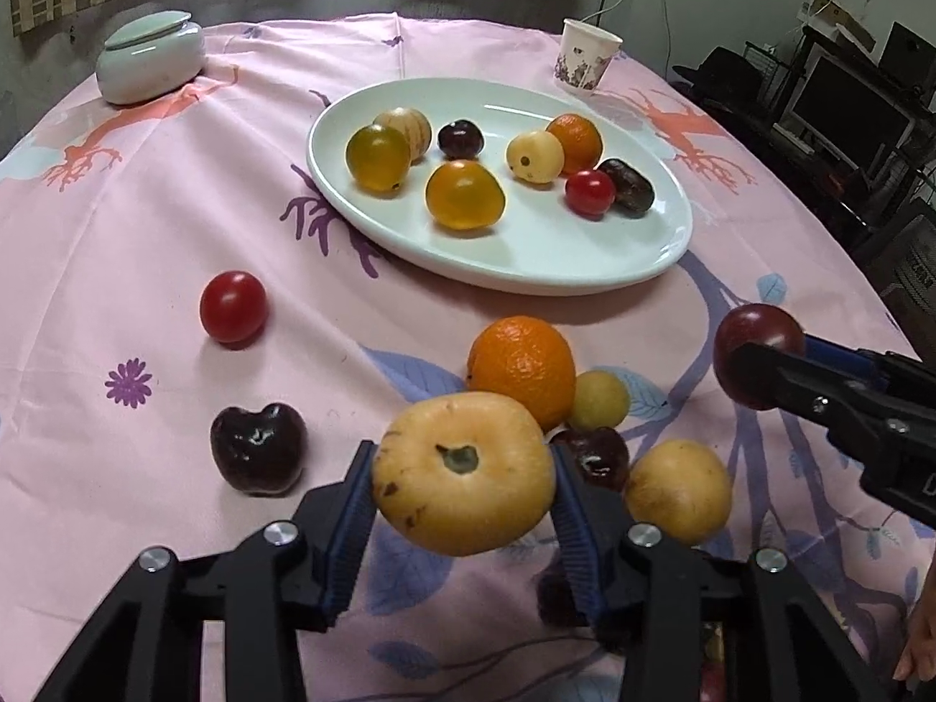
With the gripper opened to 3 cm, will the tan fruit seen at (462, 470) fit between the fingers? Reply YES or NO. NO
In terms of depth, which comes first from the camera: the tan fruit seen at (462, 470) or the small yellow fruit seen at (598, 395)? tan fruit
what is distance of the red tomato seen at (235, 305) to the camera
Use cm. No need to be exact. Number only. 17
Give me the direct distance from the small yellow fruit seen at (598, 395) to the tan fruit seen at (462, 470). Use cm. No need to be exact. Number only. 9
